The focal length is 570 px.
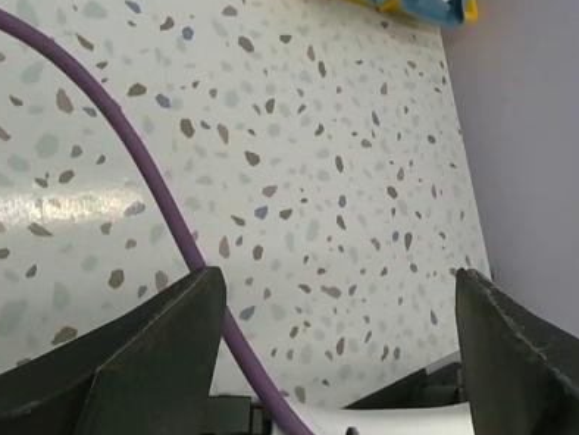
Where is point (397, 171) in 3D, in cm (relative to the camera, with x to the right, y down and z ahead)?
(14.6, -6.2, 75.9)

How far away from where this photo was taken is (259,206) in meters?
0.599

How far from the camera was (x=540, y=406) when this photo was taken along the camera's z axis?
76mm

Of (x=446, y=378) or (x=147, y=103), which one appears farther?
(x=446, y=378)

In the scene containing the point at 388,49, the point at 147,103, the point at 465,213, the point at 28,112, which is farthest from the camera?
the point at 465,213

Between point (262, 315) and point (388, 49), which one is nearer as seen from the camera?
point (262, 315)

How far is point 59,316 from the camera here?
46.1cm

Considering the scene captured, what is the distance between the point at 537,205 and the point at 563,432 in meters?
0.862

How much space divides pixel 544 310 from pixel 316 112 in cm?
49.2

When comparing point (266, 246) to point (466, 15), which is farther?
point (466, 15)

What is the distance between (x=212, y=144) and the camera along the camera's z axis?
575mm

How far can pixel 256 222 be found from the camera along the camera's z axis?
1.947ft

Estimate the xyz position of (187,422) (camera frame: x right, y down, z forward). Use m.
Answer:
(-0.020, 0.041, 0.123)

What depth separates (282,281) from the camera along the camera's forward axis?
604mm

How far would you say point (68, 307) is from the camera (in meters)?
0.466

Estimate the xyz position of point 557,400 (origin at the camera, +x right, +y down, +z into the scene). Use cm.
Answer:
(3.4, 2.3, 6.9)

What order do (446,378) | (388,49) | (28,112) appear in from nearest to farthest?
(28,112)
(446,378)
(388,49)

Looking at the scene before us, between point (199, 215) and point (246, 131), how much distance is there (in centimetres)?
10.8

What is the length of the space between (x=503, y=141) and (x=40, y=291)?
700 millimetres

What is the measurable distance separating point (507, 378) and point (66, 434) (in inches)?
2.56

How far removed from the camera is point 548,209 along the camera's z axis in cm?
83.9

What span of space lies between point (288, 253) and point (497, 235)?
1.475ft

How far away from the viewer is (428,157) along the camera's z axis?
80.9 cm
